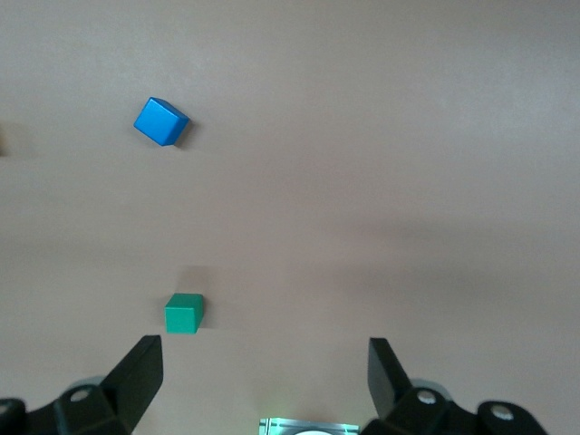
Measure the straight-line distance from the spot at pixel 305,60 to the spot at pixel 175,217. In mm, please. Roughly is fine. roughly 321 millimeters
the spot at pixel 495,330 further from lens than the spot at pixel 483,59 yes
Along the viewing direction, how far away is the spot at pixel 407,277? In mm, please. Roughly is fine. roughly 607 millimeters
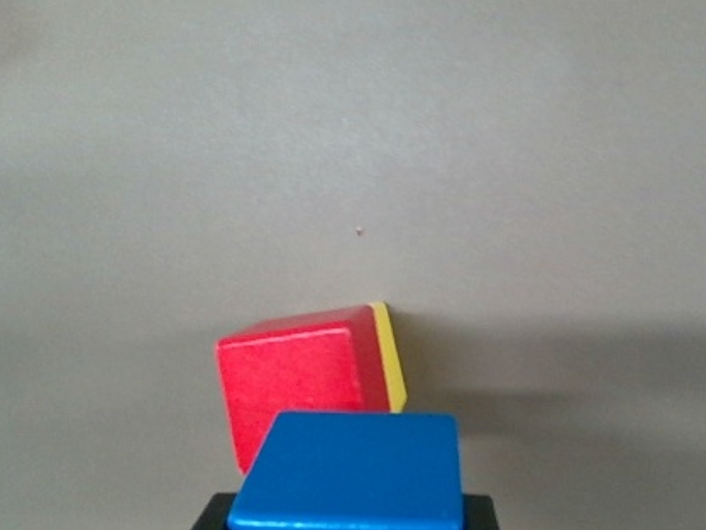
Measure the straight-line distance from the spot at pixel 41,341 to the spot at pixel 464,310. In mm, please. Roughly is fine. roughly 220 millimeters
the spot at pixel 632,22 further from lens than the spot at pixel 217,314 no
Along the viewing direction, how far away is the spot at pixel 232,361? In mm, please. Roughly is fine. roughly 223 millimeters
